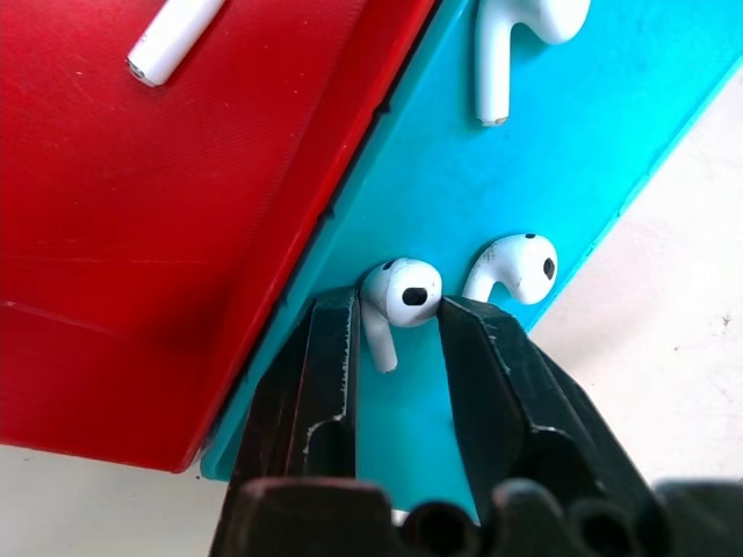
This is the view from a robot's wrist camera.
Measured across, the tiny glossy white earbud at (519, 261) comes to 0.013 m.
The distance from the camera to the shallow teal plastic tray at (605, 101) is 0.097 m.
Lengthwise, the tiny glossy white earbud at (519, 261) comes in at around 0.019 m.
